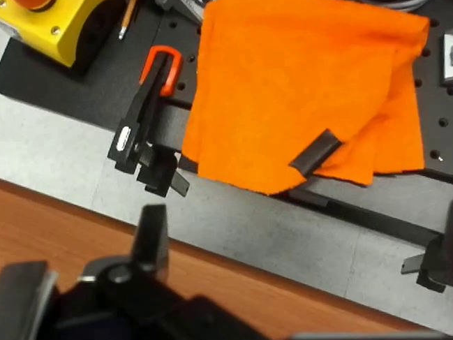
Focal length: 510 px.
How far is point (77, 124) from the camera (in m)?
1.310
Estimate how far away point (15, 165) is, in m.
1.321
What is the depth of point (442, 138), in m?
0.380
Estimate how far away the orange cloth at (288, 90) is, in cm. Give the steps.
True size ≈ 17.0 cm
Endpoints: (197, 76), (417, 112)
Size in pixels = √((417 − 197)² + (112 − 76)²) = 223 px
Distance from the camera = focal length × true size ÷ size in pixels = 510 × 17.0 ÷ 223 = 38.9 cm
